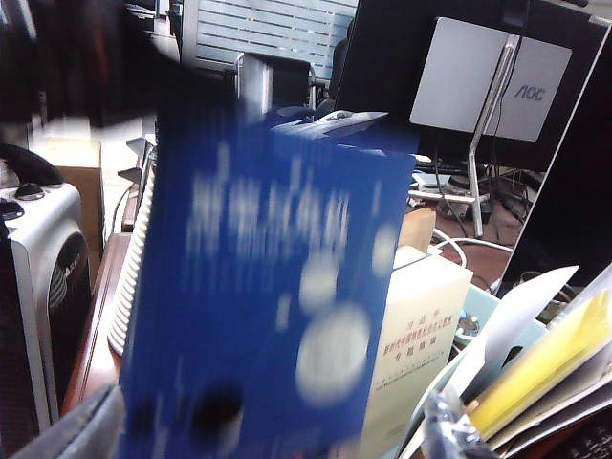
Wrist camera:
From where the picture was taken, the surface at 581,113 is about 53cm away.
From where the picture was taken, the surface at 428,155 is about 111cm away.
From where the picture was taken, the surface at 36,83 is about 17cm away.
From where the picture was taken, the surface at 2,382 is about 49cm away.
